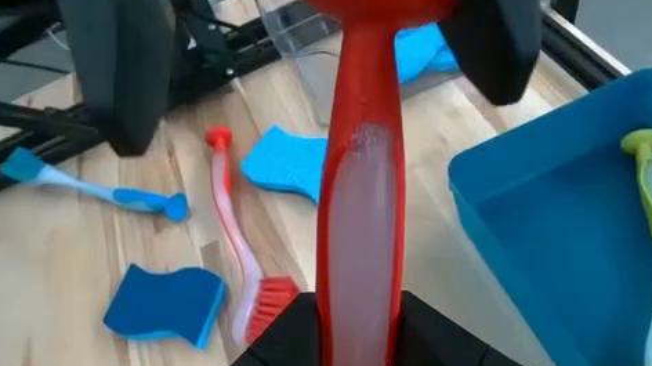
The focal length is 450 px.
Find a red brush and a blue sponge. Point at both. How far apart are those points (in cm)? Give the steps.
Red brush: at (270, 293), depth ≈ 37.1 cm
Blue sponge: at (165, 305), depth ≈ 40.7 cm
Difference across the image ≈ 10.1 cm
Depth difference = 40.7 - 37.1 = 3.6 cm
Total distance = sqrt(difference across the image^2 + depth difference^2) = sqrt(10.1^2 + 3.6^2) = 10.7 cm
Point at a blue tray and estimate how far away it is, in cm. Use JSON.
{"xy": [543, 183], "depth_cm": 38.7}
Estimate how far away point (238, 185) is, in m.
0.48
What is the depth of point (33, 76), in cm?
69.4
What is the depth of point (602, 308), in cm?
32.5
